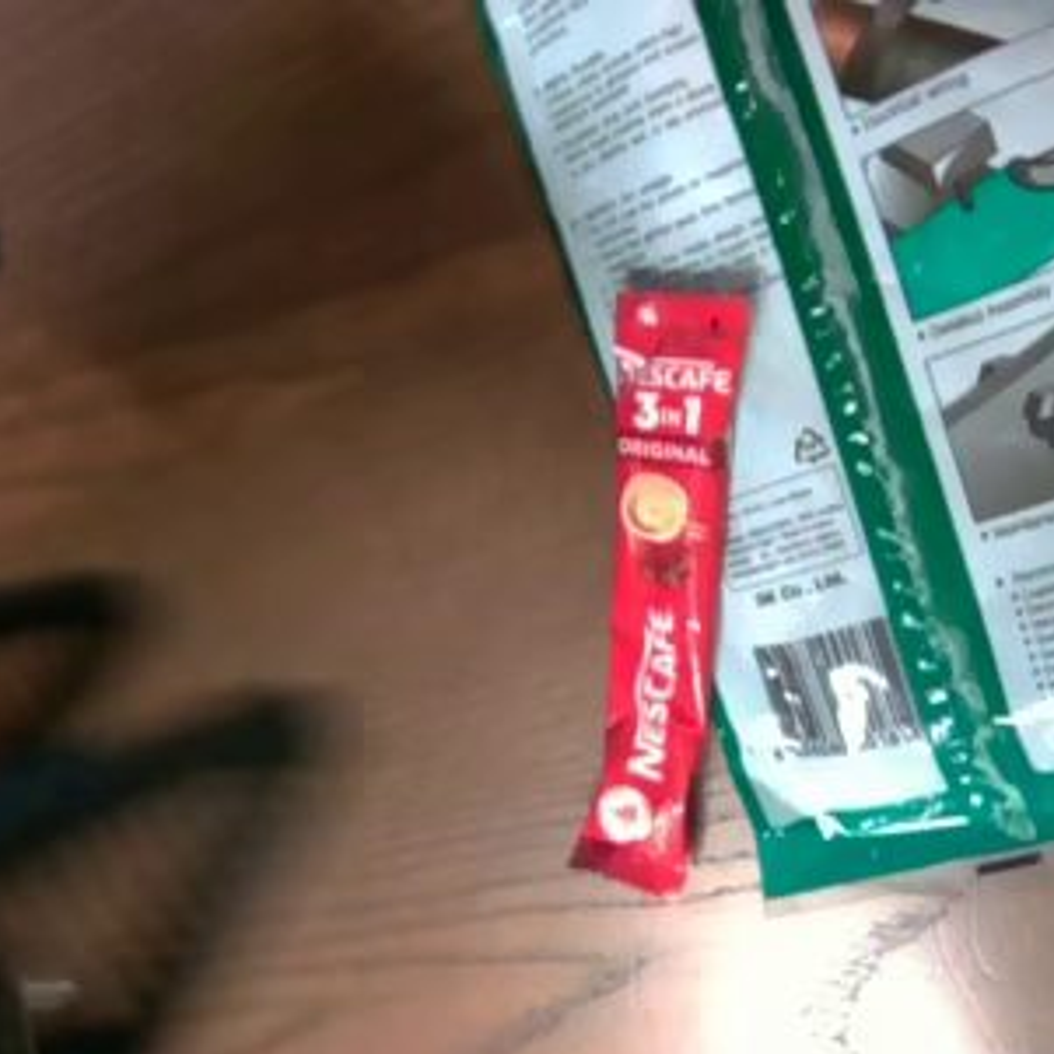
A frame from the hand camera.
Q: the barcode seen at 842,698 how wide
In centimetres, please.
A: 3 centimetres
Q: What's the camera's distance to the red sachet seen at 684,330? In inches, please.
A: 11 inches
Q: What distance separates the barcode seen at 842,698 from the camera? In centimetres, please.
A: 28 centimetres
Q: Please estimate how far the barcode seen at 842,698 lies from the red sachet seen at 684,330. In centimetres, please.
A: 10 centimetres
